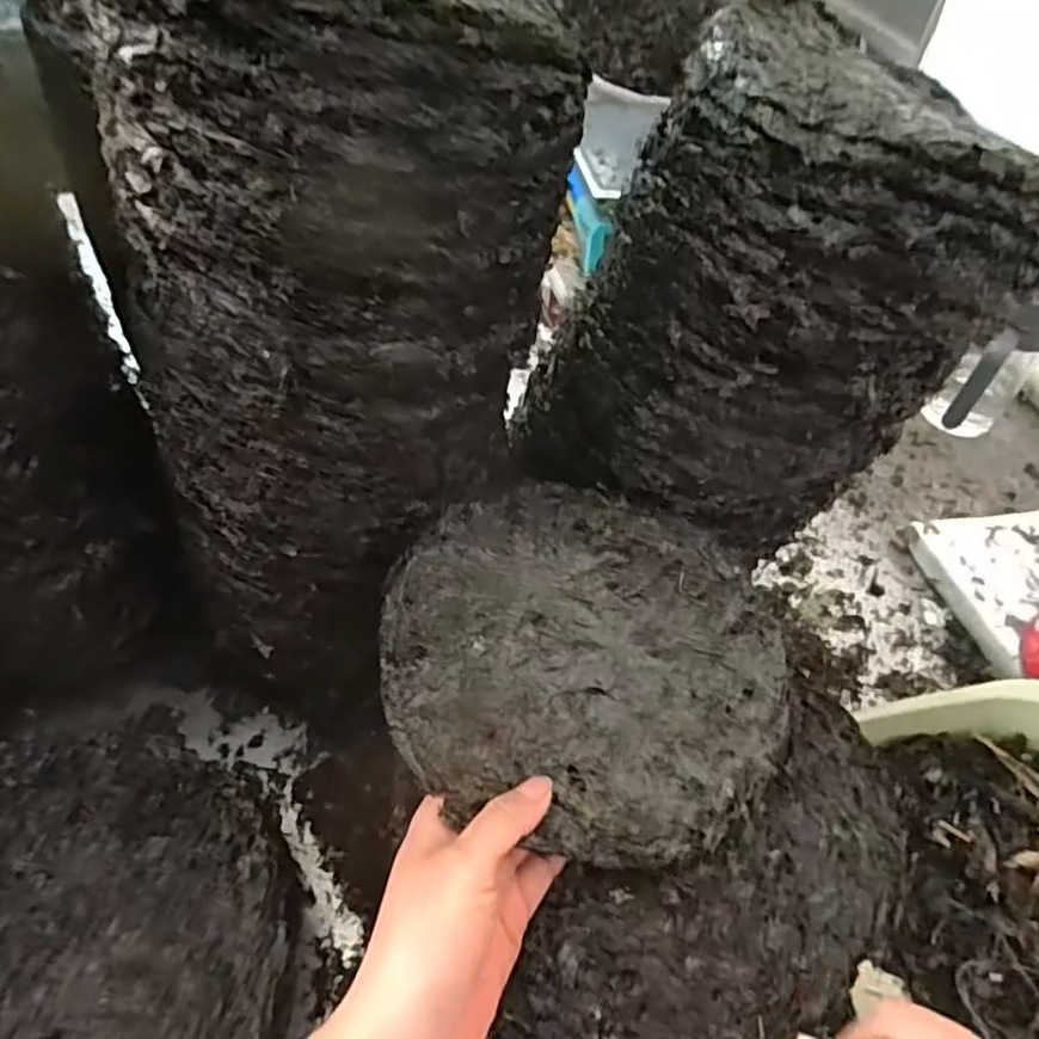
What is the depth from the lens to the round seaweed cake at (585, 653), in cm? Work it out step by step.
Edge pixels: (379, 676), (791, 676)
True span parallel to the image plane ≈ 20.5 cm
Span in pixels = 791 − 379 = 412 px
Focal length ≈ 720 px
Depth = focal length × true span / span in pixels = 720 × 20.5 / 412 = 35.8 cm
